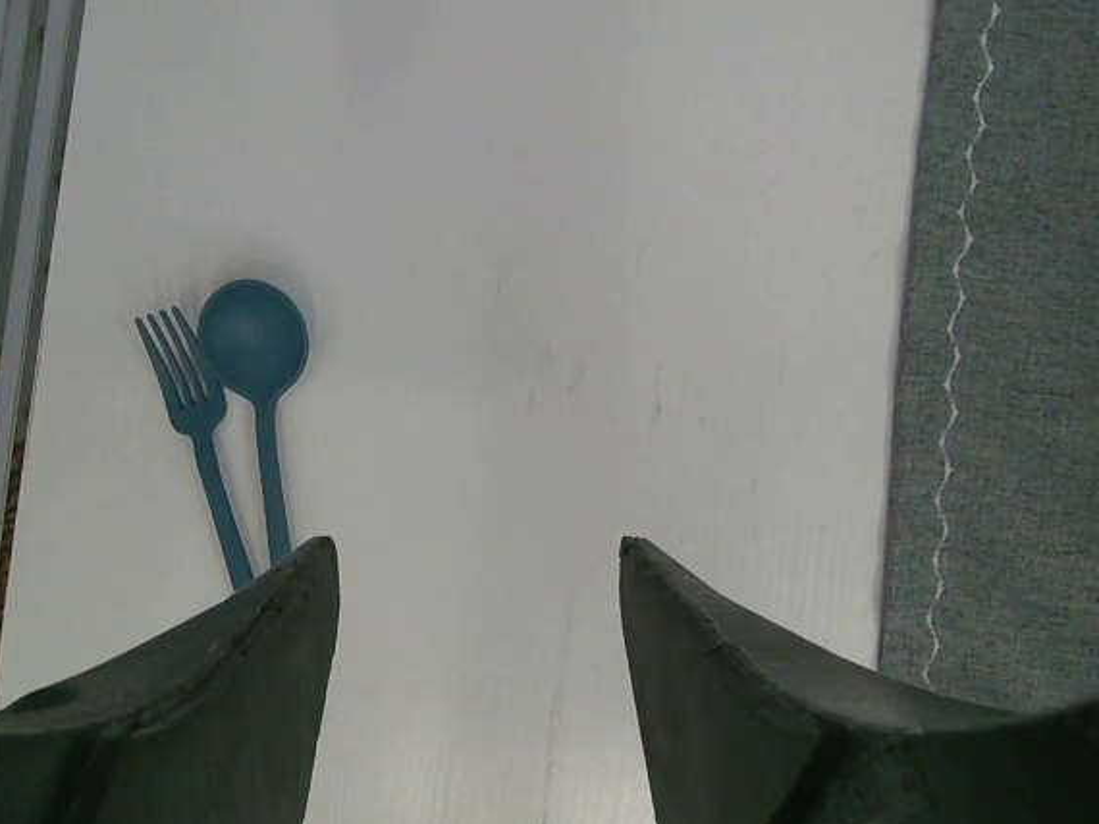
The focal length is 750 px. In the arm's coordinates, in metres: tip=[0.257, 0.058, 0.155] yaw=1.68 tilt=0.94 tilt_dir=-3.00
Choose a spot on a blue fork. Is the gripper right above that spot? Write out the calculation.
Blue fork: at (193, 394)
Going straight down, the gripper lands at: (495, 534)
Offset right in the picture: about -0.117 m
Offset up in the picture: about 0.055 m
Picture right, in the arm's axes = (cos(yaw), sin(yaw)) = (cos(1.68), sin(1.68)) = (-0.109, 0.994)
Picture up, in the arm's axes = (-sin(yaw), cos(yaw)) = (-0.994, -0.109)
Move = offset right * picture right + offset up * picture up = -0.117 * (-0.109, 0.994) + 0.055 * (-0.994, -0.109) = (-0.042, -0.122) m
Target = tip + move = (0.257, 0.058) + (-0.042, -0.122) = (0.215, -0.064) m
Length of the move = sqrt((-0.042)^2 + (-0.122)^2) = 0.129 m
Lined up (within 0.02 m)? 0.129 >= 0.02, so no
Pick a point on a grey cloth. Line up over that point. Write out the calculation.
Grey cloth: at (993, 516)
Going straight down, the gripper lands at: (495, 534)
Offset right in the picture: about 0.194 m
Offset up in the picture: about 0.005 m
Picture right, in the arm's axes = (cos(yaw), sin(yaw)) = (cos(1.68), sin(1.68)) = (-0.109, 0.994)
Picture up, in the arm's axes = (-sin(yaw), cos(yaw)) = (-0.994, -0.109)
Move = offset right * picture right + offset up * picture up = 0.194 * (-0.109, 0.994) + 0.005 * (-0.994, -0.109) = (-0.026, 0.192) m
Target = tip + move = (0.257, 0.058) + (-0.026, 0.192) = (0.231, 0.250) m
Length of the move = sqrt((-0.026)^2 + 0.192^2) = 0.194 m
Lined up to begin with (within 0.02 m)? 0.194 >= 0.02, so no
